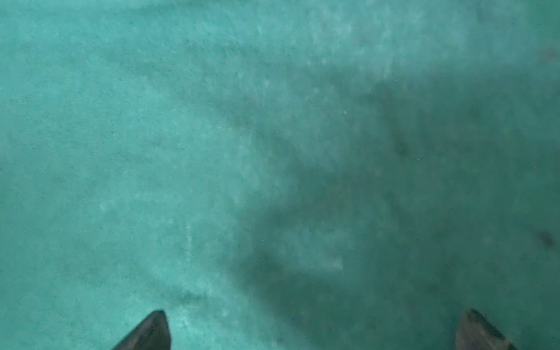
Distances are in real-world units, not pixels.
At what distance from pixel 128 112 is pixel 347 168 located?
9.4 centimetres

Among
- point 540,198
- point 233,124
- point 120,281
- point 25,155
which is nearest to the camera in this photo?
point 540,198

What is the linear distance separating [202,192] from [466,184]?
91 millimetres

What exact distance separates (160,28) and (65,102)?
6.1 cm

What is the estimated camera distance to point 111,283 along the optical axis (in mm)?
148

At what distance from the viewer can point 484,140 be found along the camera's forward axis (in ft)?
0.304

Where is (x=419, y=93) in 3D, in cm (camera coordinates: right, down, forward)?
(4.3, -2.4, 9.8)

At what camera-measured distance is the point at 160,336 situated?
3.81 inches

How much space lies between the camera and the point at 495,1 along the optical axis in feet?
0.286

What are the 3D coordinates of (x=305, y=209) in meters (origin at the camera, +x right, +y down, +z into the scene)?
(0.009, 0.011, 0.114)

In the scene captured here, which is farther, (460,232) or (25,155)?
(25,155)

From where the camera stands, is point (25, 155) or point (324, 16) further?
point (25, 155)

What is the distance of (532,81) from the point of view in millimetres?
86

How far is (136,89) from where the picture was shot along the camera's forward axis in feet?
0.463

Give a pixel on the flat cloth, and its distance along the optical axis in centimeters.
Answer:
[255,112], 11.9 centimeters

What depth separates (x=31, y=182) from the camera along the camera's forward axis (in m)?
0.173

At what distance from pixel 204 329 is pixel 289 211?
0.173 feet

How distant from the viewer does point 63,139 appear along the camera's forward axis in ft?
0.532
